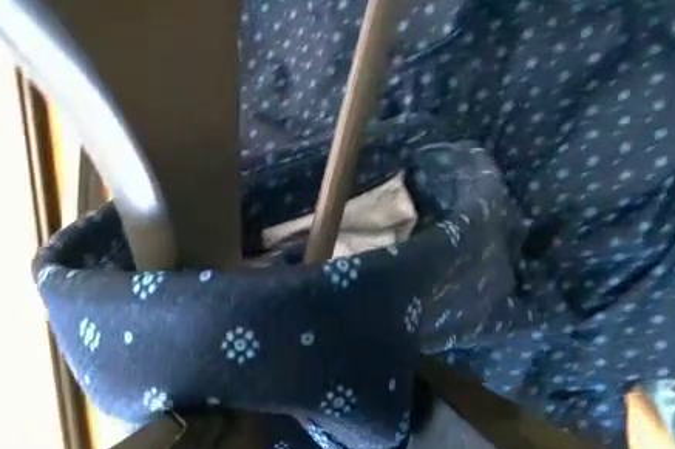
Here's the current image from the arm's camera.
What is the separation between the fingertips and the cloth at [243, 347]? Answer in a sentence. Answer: The cloth at [243, 347] lies roughly 4.2 cm from the fingertips.
